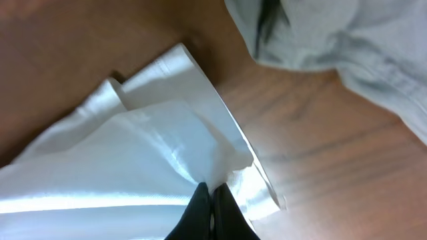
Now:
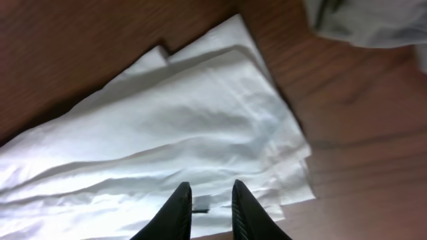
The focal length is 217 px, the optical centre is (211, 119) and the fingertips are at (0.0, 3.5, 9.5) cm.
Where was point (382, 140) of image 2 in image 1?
[328, 148]
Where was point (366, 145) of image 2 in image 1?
[316, 154]
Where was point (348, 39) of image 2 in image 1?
[281, 65]
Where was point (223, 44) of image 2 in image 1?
[171, 71]
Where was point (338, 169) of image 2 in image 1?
[295, 178]
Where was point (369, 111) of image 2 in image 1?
[313, 124]
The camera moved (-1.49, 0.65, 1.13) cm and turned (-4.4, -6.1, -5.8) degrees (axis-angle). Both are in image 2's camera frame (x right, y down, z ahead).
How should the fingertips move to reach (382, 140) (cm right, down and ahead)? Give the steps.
In image 1: (328, 148)
Lens distortion: small
Corrected for the turn = (328, 148) rotated by (4.4, 6.1, 5.8) degrees = (355, 146)
Parallax in x = 355 - 382 = -27 px
Pixels from centre = 355 - 211 = 144 px
Depth = (focal length × move right - pixels from centre × move ahead) / parallax = (217 × (-1.49) - 144 × 1.13) / (-27) = (-323.33 - 162.72) / (-27) = -486.05 / (-27) = 18.0 cm
Right of the camera ≈ 14.4 cm
Down from the camera ≈ 1.8 cm
From the fingertips = (right, down, depth) - fingertips = (14.4, 1.8, 18.0) - (0.0, 3.5, 9.5) = (14.4, -1.7, 8.5) cm
Between the fingers? no
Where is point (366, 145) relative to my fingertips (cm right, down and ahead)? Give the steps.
In image 1: (316, 154)
Lens distortion: small
Corrected for the turn = (316, 154) rotated by (4.4, 6.1, 5.8) degrees = (341, 151)
Parallax in x = 341 - 366 = -25 px
Pixels from centre = 341 - 211 = 130 px
Depth = (focal length × move right - pixels from centre × move ahead) / parallax = (217 × (-1.49) - 130 × 1.13) / (-25) = (-323.33 - 146.9) / (-25) = -470.23 / (-25) = 18.8 cm
Right of the camera ≈ 13.6 cm
Down from the camera ≈ 2.3 cm
From the fingertips = (right, down, depth) - fingertips = (13.6, 2.3, 18.8) - (0.0, 3.5, 9.5) = (13.6, -1.2, 9.3) cm
Between the fingers? no
